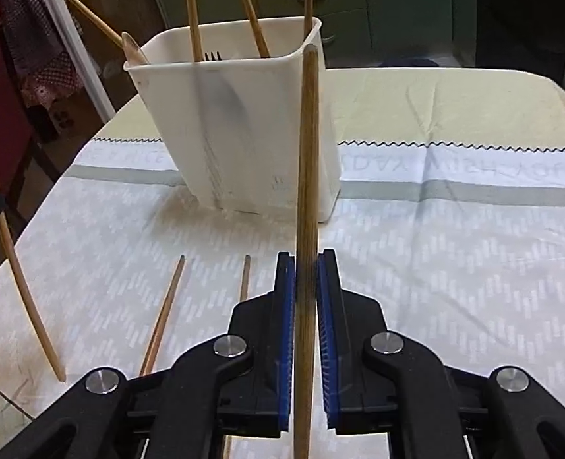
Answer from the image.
depth of the point at (x=337, y=103)
(Unit: centimeters) Just the number.
44.6
please estimate depth for the point at (x=24, y=392)
(Unit: centimeters) Just the number.
28.7
What is the depth value of the point at (x=564, y=199)? (Unit: centimeters) Just the number.
29.0
So how far away from us is the point at (x=211, y=136) in this picture? (Unit: centimeters) Just the number.
29.5
The point at (x=24, y=392) from the point at (x=337, y=103), distance? (Unit: centimeters) Just the number.
44.4
distance camera the point at (x=519, y=383)
(Unit: centimeters) Just the number.
6.5
Checking: how far is the point at (x=447, y=291) from my camera right now? (Unit: centimeters) Just the number.
27.2
